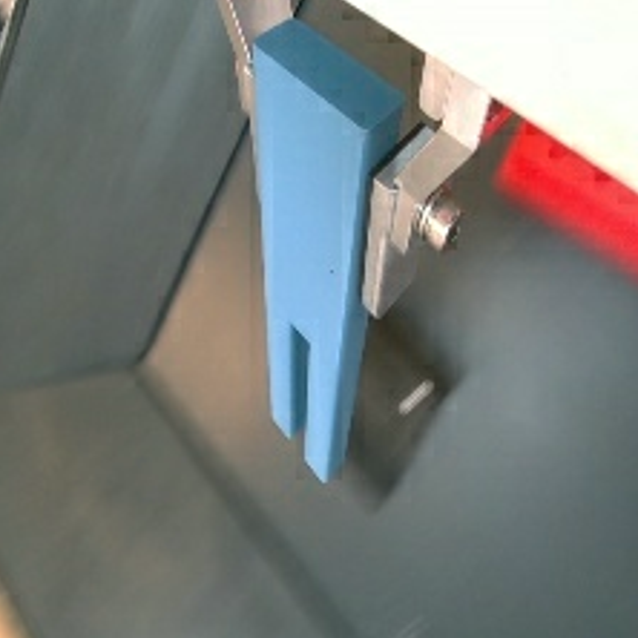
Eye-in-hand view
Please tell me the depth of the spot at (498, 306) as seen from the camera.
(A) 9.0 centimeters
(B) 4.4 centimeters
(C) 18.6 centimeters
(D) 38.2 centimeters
(D) 38.2 centimeters
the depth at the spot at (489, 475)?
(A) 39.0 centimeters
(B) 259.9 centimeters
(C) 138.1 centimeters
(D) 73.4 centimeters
(A) 39.0 centimeters
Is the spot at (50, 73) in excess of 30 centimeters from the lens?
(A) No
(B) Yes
(B) Yes
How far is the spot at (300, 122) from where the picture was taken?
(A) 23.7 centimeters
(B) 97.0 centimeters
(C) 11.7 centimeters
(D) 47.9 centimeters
(C) 11.7 centimeters
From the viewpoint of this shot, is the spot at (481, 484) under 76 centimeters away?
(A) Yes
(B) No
(A) Yes
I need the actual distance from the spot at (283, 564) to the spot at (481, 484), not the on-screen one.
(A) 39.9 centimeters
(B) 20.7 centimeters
(B) 20.7 centimeters
